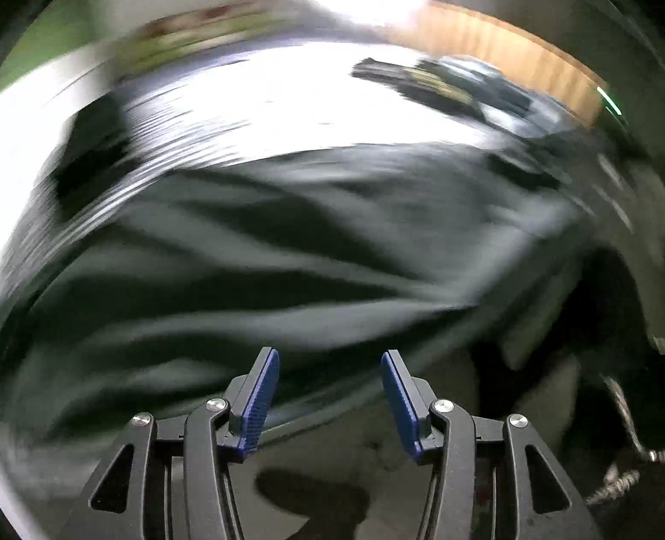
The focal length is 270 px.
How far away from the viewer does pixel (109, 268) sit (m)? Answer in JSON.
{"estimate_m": 0.177}
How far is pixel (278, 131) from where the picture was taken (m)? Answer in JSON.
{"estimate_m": 0.324}
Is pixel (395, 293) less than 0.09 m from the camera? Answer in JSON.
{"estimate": false}
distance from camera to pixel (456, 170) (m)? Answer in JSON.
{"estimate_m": 0.304}
